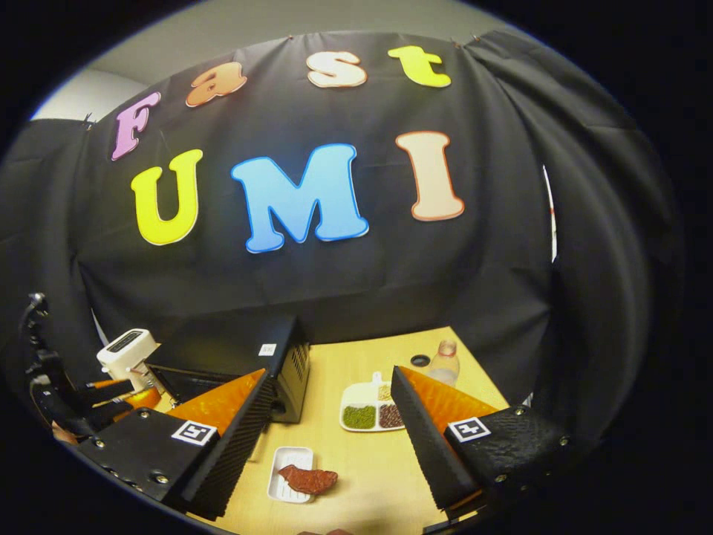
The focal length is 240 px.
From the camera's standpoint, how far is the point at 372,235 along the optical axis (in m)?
0.607

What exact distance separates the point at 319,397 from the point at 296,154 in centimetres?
68.9

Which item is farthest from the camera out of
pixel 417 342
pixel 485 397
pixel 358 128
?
pixel 417 342

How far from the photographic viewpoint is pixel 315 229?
0.590 m

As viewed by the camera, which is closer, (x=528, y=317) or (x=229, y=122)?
(x=229, y=122)

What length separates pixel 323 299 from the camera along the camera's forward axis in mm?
644

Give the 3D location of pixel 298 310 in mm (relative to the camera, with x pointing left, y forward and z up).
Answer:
(164, 647, -140)

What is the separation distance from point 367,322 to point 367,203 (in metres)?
0.375

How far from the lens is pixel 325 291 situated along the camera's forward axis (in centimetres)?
63.8

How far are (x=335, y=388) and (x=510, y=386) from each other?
57.1 centimetres

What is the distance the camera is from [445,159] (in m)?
0.562

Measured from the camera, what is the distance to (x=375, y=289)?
25.49 inches

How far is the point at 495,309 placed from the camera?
0.633m

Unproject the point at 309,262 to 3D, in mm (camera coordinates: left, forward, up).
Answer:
(123, 613, 15)

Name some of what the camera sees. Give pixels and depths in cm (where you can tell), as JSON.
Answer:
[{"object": "oven", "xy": [290, 364], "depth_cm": 41.9}, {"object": "round wooden table", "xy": [364, 469]}, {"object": "small white dish", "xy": [281, 489]}]

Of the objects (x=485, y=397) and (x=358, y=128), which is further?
(x=358, y=128)

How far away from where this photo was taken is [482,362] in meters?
0.666

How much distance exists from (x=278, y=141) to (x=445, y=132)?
468 millimetres
